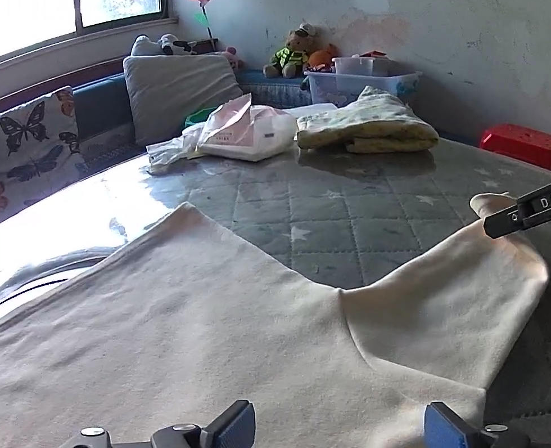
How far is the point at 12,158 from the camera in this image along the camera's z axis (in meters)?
1.477

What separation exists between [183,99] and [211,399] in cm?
190.8

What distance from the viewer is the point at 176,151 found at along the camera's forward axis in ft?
1.986

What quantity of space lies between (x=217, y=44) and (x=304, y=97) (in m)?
0.968

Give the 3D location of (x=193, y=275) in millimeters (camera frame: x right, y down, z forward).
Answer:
(-62, 37, 313)

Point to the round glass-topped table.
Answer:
(383,194)

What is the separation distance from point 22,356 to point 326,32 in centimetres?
202.8

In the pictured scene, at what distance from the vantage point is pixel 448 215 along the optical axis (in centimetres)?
36.9

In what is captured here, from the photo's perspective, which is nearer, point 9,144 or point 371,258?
point 371,258

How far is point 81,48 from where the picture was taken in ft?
7.480

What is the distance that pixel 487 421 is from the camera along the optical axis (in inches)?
6.82

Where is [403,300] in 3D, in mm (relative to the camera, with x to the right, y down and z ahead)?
(80, 46, 249)

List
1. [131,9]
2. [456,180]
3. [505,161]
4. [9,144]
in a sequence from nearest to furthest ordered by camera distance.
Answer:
[456,180], [505,161], [9,144], [131,9]

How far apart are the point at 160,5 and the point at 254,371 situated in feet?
10.215

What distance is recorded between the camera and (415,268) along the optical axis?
262 mm

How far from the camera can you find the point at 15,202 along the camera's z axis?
1.460 m

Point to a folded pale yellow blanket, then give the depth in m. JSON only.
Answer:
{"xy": [366, 129], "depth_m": 0.531}

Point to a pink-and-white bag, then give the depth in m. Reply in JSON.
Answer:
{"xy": [243, 132], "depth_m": 0.526}

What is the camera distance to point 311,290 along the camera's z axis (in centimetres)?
26.6

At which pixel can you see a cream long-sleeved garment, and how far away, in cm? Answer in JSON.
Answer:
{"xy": [181, 340], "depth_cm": 25.3}

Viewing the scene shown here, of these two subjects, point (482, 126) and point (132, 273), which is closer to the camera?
point (132, 273)
